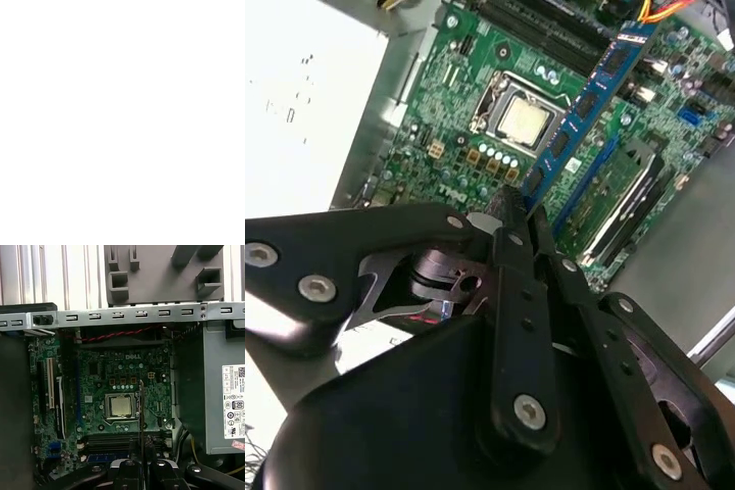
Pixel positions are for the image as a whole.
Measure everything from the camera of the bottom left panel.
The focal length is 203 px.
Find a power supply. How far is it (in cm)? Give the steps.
Position in the image: (236, 398)
Edges: (227, 339), (232, 452)
Size in the image = sqrt((232 - 227)**2 + (452 - 339)**2) = 113 px
Physical size ~ 11.8 cm
Distance from the camera = focal length * physical size / size in the image = 203 * 11.8 / 113 = 21.2 cm
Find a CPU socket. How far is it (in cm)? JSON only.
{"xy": [120, 406], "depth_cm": 34.8}
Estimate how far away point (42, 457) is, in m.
0.352
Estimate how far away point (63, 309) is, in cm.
35.9
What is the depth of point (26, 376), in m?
0.341
